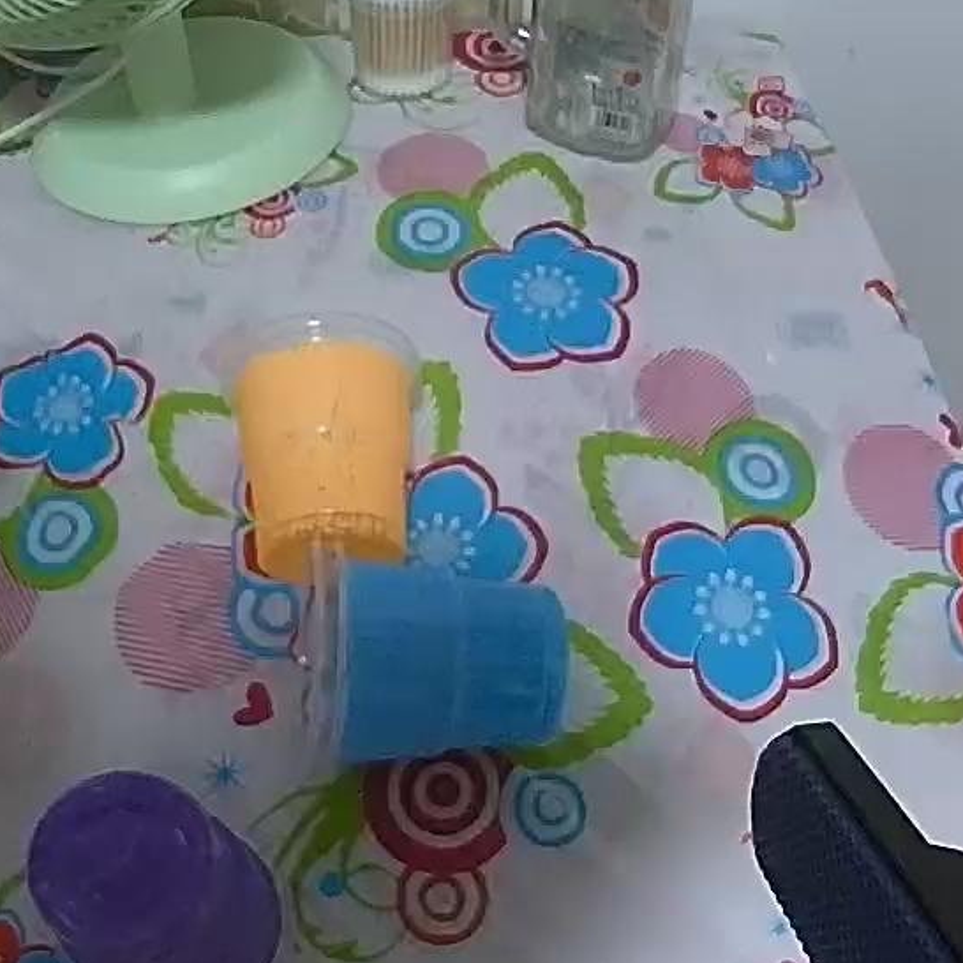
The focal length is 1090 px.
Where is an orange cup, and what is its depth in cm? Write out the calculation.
Pixel: (320, 447)
Edges: (240, 462), (408, 462)
Apparent size = 408 - 240 = 168 px
True size ~ 6.0 cm
Distance = focal length * true size / apparent size = 1090 * 6.0 / 168 = 38.9 cm
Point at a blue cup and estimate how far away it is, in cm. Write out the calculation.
Pixel: (441, 662)
Edges: (311, 669), (568, 642)
Apparent size = sqrt((568 - 311)**2 + (669 - 642)**2) = 258 px
True size ~ 8.1 cm
Distance = focal length * true size / apparent size = 1090 * 8.1 / 258 = 34.2 cm
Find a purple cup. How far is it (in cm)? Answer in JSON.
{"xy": [152, 895], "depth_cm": 26.3}
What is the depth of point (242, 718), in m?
0.38
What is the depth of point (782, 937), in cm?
30.7
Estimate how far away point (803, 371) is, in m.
0.45
